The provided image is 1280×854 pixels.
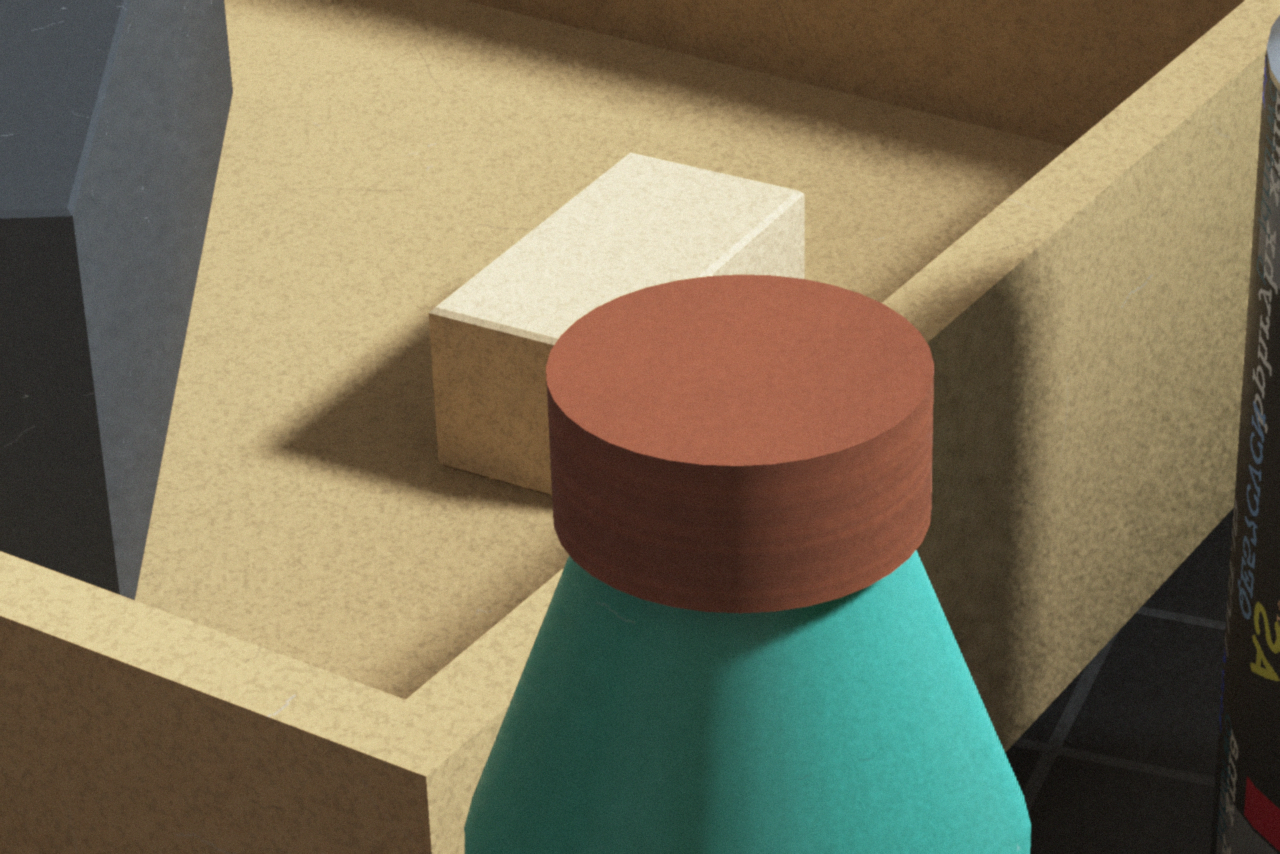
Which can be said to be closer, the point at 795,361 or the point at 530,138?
the point at 795,361

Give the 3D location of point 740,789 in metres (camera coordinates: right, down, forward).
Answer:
(0.008, 0.028, 0.268)

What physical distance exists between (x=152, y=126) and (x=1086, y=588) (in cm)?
16.4

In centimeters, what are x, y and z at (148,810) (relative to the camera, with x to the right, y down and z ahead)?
(-5.2, 4.1, 37.1)

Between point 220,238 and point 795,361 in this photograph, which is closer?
point 795,361

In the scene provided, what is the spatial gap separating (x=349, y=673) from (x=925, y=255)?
150 mm

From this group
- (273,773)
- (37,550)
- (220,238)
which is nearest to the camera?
(273,773)

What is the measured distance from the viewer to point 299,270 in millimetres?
590

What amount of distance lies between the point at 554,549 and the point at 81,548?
0.07 m

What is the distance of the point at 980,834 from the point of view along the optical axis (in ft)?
0.92

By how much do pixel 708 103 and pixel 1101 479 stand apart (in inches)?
7.41

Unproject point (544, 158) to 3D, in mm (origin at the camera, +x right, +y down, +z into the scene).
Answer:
(-17, -48, 625)

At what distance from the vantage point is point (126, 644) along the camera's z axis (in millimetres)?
365

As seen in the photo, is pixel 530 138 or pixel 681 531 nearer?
pixel 681 531

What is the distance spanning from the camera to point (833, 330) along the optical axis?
0.896 ft

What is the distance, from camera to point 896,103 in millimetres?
640

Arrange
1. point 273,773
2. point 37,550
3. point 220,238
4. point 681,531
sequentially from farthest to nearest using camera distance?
point 220,238 → point 37,550 → point 273,773 → point 681,531

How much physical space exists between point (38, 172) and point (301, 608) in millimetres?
76

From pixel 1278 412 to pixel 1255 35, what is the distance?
115 millimetres

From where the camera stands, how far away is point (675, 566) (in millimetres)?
262

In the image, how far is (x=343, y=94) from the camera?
0.65 meters

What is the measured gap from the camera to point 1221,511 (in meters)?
0.52

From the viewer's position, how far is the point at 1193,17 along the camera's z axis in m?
0.60
